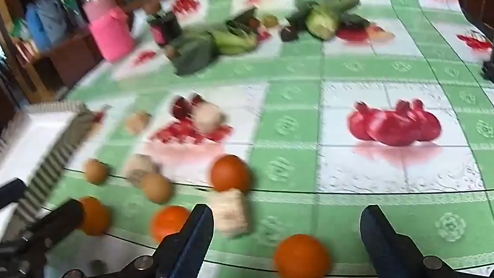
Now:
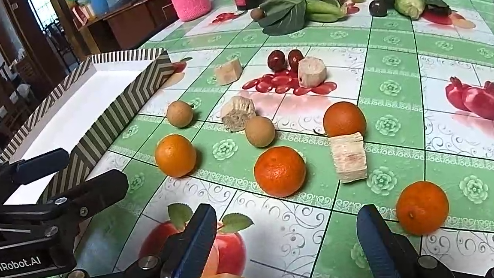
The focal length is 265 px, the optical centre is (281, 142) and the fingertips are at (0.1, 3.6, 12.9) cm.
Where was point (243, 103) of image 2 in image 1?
[142, 161]
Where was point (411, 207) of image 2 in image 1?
[283, 263]
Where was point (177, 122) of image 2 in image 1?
[93, 179]
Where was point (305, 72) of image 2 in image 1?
[198, 120]
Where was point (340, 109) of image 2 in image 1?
[221, 163]
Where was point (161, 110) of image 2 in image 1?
[82, 166]
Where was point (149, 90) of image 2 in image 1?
[71, 144]
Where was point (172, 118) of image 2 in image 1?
[88, 175]
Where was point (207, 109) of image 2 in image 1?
[118, 163]
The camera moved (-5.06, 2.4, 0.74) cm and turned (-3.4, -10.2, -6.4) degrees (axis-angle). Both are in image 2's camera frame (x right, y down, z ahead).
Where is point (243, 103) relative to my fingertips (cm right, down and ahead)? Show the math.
In image 1: (142, 161)
Lens distortion: too large to triangulate
Depth ~ 21.3 cm
Right of the camera = (x - centre x) * depth / focal length = (243 - 281) * 21.3 / 265 = -3.1 cm
Down from the camera = (y - centre y) * depth / focal length = (103 - 142) * 21.3 / 265 = -3.1 cm
From the fingertips = (right, down, depth) - fingertips = (-3.1, -3.1, 21.3) - (0.1, 3.6, 12.9) = (-3.2, -6.7, 8.4) cm
Between the fingers? no
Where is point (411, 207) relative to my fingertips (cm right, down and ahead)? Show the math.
In image 1: (283, 263)
Lens distortion: too large to triangulate
Depth ~ 12.6 cm
Right of the camera ~ 6.9 cm
Down from the camera ~ 3.4 cm
From the fingertips = (right, down, depth) - fingertips = (6.9, 3.4, 12.6) - (0.1, 3.6, 12.9) = (6.8, -0.2, -0.3) cm
Between the fingers? no
